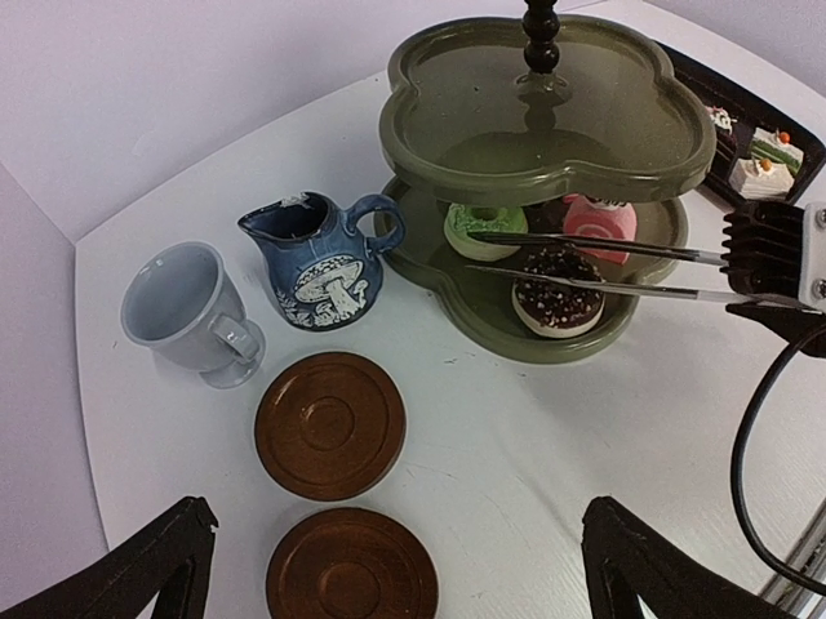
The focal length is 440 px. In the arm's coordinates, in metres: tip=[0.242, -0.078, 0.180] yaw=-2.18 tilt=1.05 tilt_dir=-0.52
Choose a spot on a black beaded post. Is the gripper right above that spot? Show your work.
Black beaded post: pixel (542, 29)
Spot straight below the gripper: (446, 552)
Offset right in the picture ≈ 0.089 m
Offset up in the picture ≈ 0.256 m
Picture right, in the arm's axes = (cos(yaw), sin(yaw)) = (cos(-2.18), sin(-2.18)) = (-0.572, -0.820)
Picture up, in the arm's axes = (-sin(yaw), cos(yaw)) = (0.820, -0.572)
Move = offset right × picture right + offset up × picture up = 0.089 × (-0.572, -0.820) + 0.256 × (0.820, -0.572) = (0.159, -0.219) m
Goal = tip + move = (0.242, -0.078) + (0.159, -0.219) = (0.401, -0.297) m
Length of the move = √(0.159² + (-0.219)²) = 0.271 m
Lined up (within 0.02 m)? 0.271 ≥ 0.02, so no
